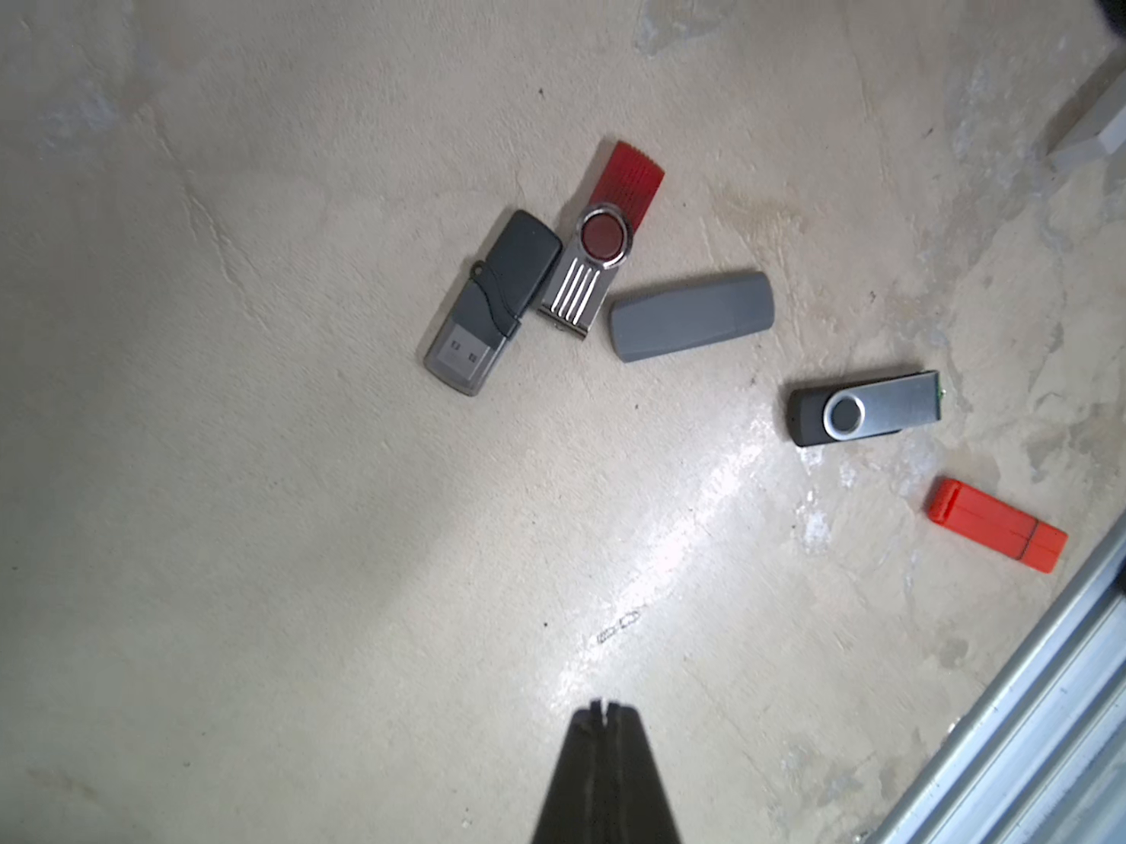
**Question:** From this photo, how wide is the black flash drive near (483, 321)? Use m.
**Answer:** 0.018 m

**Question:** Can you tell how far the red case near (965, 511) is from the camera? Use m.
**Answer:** 0.189 m

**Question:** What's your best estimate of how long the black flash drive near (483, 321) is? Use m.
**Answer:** 0.053 m

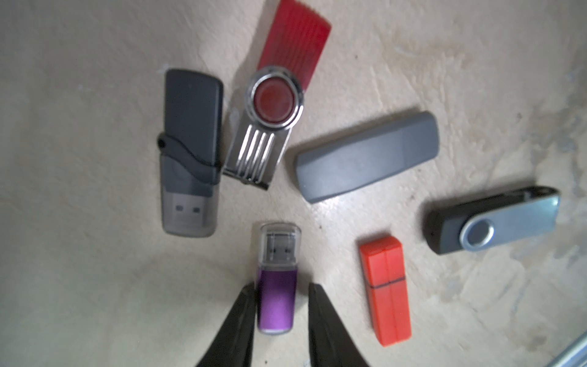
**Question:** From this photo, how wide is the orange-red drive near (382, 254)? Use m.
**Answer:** 0.019 m

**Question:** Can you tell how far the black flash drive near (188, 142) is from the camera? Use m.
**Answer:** 0.068 m

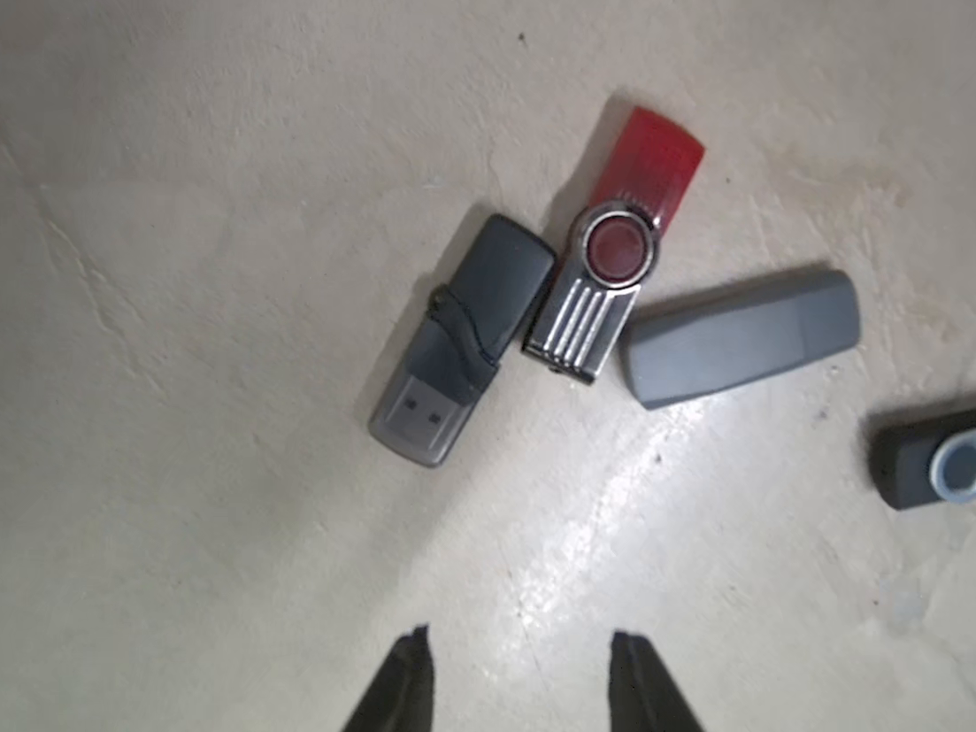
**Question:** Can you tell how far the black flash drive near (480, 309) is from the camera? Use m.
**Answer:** 0.126 m

